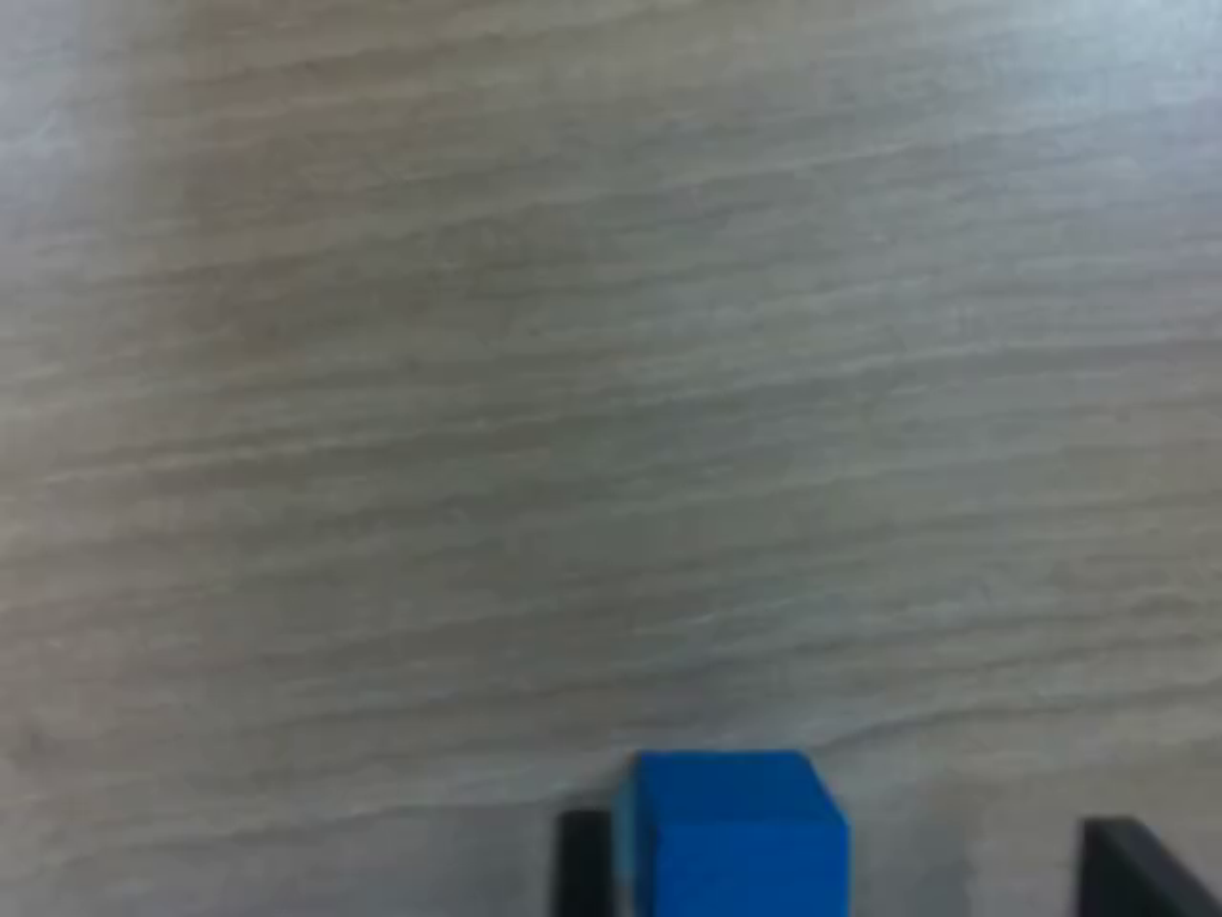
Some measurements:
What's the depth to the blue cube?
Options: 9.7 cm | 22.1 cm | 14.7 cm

14.7 cm

